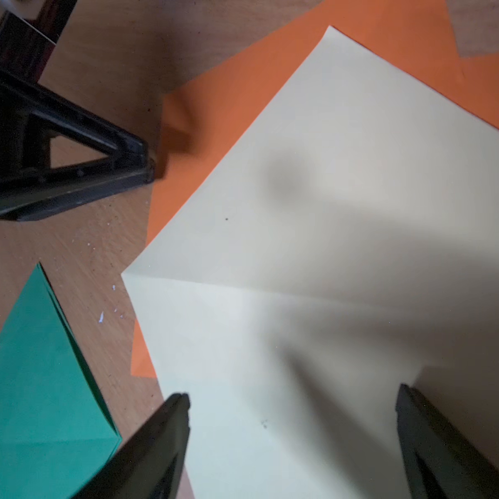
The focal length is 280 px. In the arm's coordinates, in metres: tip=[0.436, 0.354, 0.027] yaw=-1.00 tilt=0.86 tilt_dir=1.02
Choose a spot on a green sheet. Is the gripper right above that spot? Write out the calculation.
Green sheet: pixel (30, 435)
Going straight down, the gripper lands at: (311, 396)
Offset right in the image ≈ -0.215 m
Offset up in the image ≈ -0.042 m
Image right, in the arm's axes = (cos(yaw), sin(yaw)) = (cos(-1.00), sin(-1.00)) = (0.540, -0.841)
Image up, in the arm's axes = (-sin(yaw), cos(yaw)) = (0.841, 0.540)
Move = offset right × image right + offset up × image up = -0.215 × (0.540, -0.841) + (-0.042) × (0.841, 0.540) = (-0.151, 0.158) m
Target = tip + move = (0.436, 0.354) + (-0.151, 0.158) = (0.285, 0.512) m
Distance to move = √((-0.151)² + 0.158²) = 0.219 m
Lined up (within 0.02 m)? 0.219 ≥ 0.02, so no
